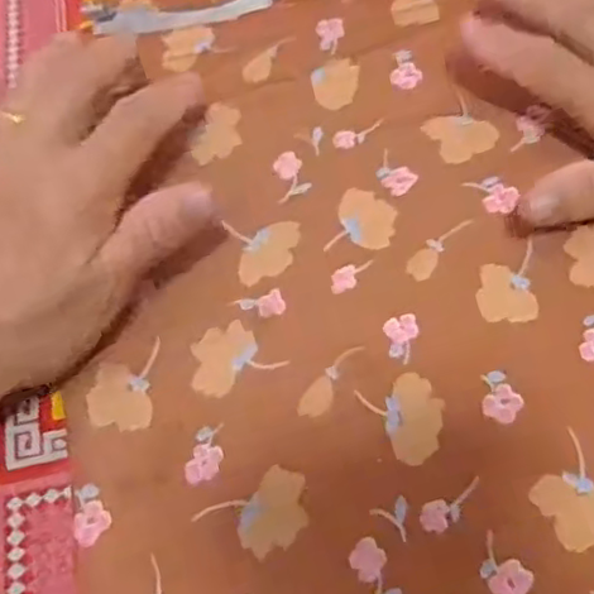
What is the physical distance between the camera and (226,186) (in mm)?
326

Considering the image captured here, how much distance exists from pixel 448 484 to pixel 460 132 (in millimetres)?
159

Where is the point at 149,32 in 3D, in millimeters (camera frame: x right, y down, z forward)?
(-67, -124, 378)

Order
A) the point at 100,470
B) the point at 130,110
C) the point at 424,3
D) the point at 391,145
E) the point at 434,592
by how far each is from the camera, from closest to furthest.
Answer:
the point at 434,592, the point at 100,470, the point at 130,110, the point at 391,145, the point at 424,3

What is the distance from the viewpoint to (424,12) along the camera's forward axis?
1.190 feet

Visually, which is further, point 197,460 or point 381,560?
point 197,460

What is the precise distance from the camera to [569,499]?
239mm

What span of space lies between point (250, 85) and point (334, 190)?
0.225 feet

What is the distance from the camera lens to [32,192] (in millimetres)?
278

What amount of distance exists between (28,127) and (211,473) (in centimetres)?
14.4

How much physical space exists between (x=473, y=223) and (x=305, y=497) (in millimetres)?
130

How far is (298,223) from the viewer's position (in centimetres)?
31.5

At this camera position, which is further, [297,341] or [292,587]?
[297,341]

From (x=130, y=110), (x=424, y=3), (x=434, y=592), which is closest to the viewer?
(x=434, y=592)

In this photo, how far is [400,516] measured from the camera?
0.248 metres

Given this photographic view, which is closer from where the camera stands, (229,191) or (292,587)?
(292,587)

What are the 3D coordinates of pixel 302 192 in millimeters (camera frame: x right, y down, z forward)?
(4, -43, 322)

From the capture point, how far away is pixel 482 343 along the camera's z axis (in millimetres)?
274

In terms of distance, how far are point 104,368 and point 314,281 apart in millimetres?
86

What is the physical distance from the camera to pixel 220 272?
1.003 feet

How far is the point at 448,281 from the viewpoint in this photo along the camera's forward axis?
0.956 feet

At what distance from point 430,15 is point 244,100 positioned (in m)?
0.099

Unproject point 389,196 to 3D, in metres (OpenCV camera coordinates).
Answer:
(0.040, -0.042, 0.317)
